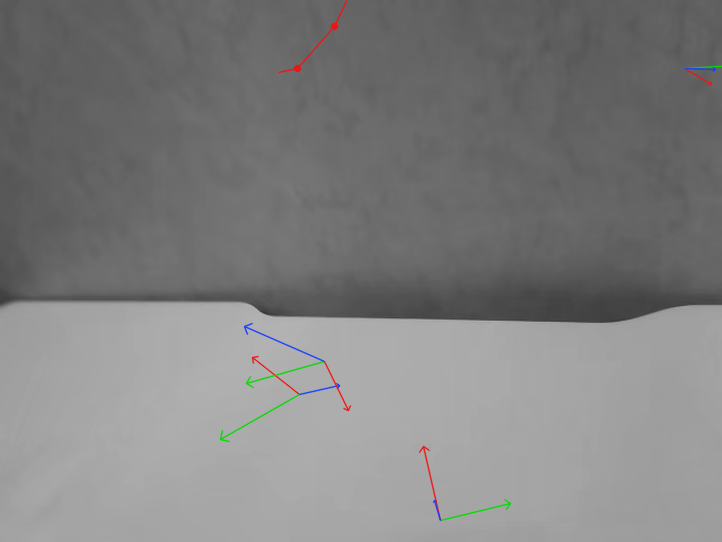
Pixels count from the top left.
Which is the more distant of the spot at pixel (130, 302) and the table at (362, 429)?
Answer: The spot at pixel (130, 302)
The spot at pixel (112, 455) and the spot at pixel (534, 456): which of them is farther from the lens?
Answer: The spot at pixel (112, 455)
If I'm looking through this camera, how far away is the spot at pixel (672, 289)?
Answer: Around 507 mm
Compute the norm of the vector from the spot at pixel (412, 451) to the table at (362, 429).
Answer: Around 46 mm
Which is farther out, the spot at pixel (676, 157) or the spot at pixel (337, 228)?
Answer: The spot at pixel (337, 228)
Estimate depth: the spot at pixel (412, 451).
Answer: Around 445 mm
